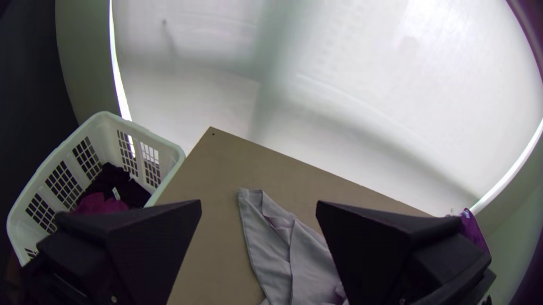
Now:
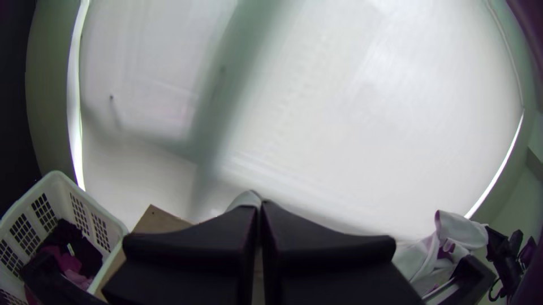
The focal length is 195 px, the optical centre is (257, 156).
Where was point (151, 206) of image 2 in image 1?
[210, 128]
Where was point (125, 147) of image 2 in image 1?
[180, 70]
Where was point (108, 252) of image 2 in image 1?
[159, 189]
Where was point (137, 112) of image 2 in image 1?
[195, 31]
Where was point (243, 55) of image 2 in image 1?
out of view
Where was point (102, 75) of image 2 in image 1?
[151, 5]
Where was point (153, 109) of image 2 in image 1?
[212, 25]
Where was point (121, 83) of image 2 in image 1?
[175, 7]
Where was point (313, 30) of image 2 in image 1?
out of view
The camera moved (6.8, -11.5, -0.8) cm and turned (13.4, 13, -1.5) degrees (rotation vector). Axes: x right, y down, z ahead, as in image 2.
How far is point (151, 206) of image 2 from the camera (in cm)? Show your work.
Same point in image 1: (210, 128)
Lens distortion: too large to triangulate
Depth ≈ 51.6 cm
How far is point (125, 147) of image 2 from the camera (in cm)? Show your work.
Same point in image 1: (180, 70)
Lens distortion: too large to triangulate
Depth ≈ 49.3 cm
